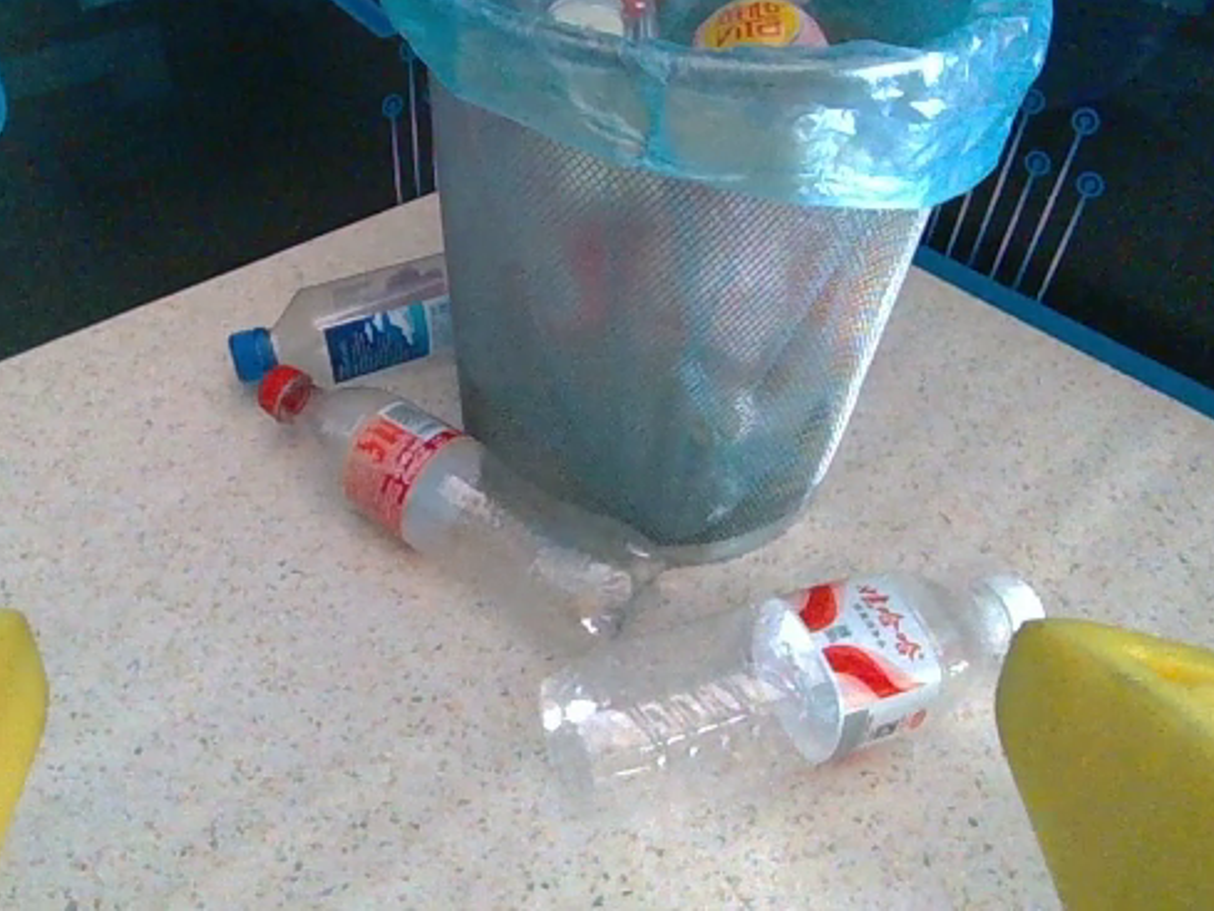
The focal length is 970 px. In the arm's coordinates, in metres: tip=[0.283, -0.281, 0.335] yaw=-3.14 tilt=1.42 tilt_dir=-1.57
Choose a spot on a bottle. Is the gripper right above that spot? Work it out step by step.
Bottle: at (554, 562)
Spot straight below the gripper: below the image
Error right in the image ≈ 0.028 m
Error up in the image ≈ 0.240 m
Image right, in the arm's axes = (cos(yaw), sin(yaw)) = (cos(-3.14), sin(-3.14)) = (-1.000, -0.002)
Image up, in the arm's axes = (-sin(yaw), cos(yaw)) = (0.002, -1.000)
Move = error right × image right + error up × image up = 0.028 × (-1.000, -0.002) + 0.240 × (0.002, -1.000) = (-0.028, -0.240) m
New position = tip + move = (0.283, -0.281) + (-0.028, -0.240) = (0.255, -0.521) m
Distance to move = √((-0.028)² + (-0.240)²) = 0.242 m
Lined up (within 0.02 m)? 0.242 ≥ 0.02, so no
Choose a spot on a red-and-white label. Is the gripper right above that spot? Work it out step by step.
Red-and-white label: at (875, 639)
Spot straight below the gripper: below the image
Error right in the image ≈ 0.157 m
Error up in the image ≈ 0.189 m
Image right, in the arm's axes = (cos(yaw), sin(yaw)) = (cos(-3.14), sin(-3.14)) = (-1.000, -0.002)
Image up, in the arm's axes = (-sin(yaw), cos(yaw)) = (0.002, -1.000)
Move = error right × image right + error up × image up = 0.157 × (-1.000, -0.002) + 0.189 × (0.002, -1.000) = (-0.157, -0.189) m
New position = tip + move = (0.283, -0.281) + (-0.157, -0.189) = (0.126, -0.470) m
Distance to move = √((-0.157)² + (-0.189)²) = 0.246 m
Lined up (within 0.02 m)? 0.246 ≥ 0.02, so no
